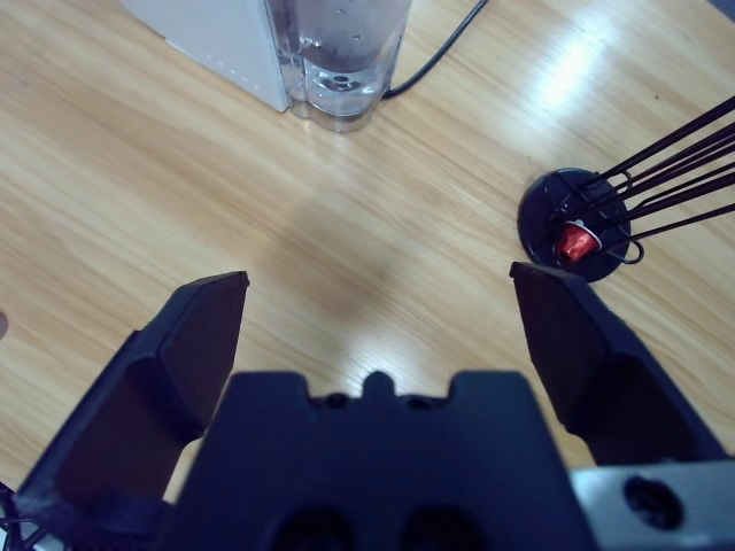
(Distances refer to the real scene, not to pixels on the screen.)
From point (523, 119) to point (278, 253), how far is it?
10.53 inches

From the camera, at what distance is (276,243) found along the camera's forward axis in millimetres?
295

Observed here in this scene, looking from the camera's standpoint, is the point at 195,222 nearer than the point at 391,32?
No

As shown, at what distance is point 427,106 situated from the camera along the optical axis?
12.72 inches

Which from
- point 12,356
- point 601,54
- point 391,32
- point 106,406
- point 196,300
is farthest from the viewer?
point 601,54

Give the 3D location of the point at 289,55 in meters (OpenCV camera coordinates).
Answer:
(-0.060, -0.164, 0.235)

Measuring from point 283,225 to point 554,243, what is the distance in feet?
0.793

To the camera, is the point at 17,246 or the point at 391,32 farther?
the point at 17,246

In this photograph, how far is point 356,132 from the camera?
1.027 feet

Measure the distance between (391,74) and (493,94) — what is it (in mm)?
108

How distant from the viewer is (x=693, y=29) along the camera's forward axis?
36.8 cm

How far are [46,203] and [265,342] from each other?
0.215 metres

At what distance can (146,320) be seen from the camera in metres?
0.275

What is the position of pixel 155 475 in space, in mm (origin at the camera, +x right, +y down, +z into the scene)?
(-48, 40, 73)

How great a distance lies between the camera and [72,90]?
0.288 m

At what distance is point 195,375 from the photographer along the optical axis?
8.4cm

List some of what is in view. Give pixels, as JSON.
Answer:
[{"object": "water tank", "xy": [346, 46]}, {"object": "black wire stand", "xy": [581, 235]}]

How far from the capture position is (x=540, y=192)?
0.317m
